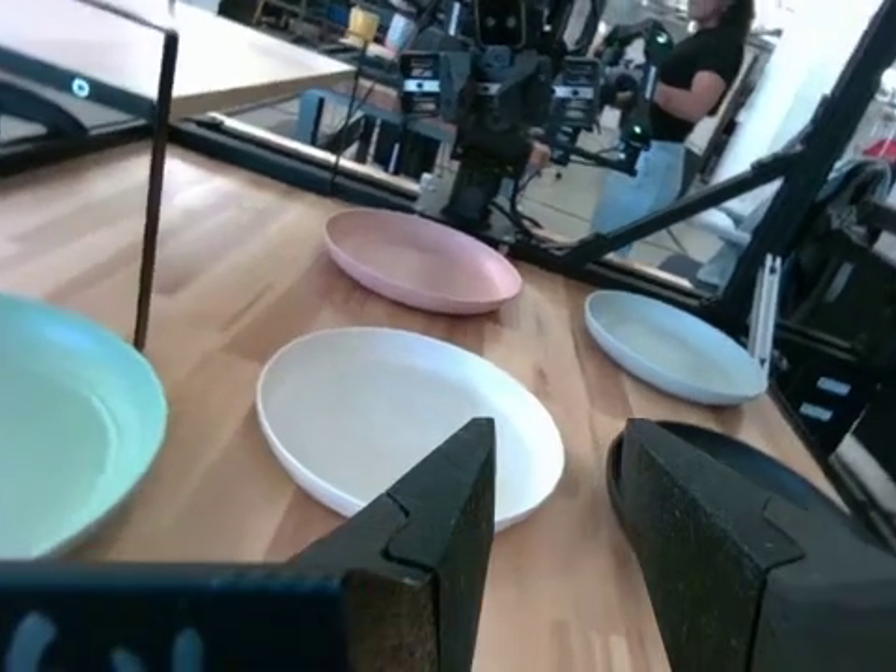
lateral delta fingertips to the mint green plate at (6, 420)
Measure in millimeters.
250 millimeters to the left

How long is a straight line from the fingertips to the cream plate at (407, 420) (millimeters)?
292 millimeters

Ignoring left-right and up-down, how far ahead of the fingers along the approach axis is the mint green plate at (6, 420) (millimeters)?
155 millimeters

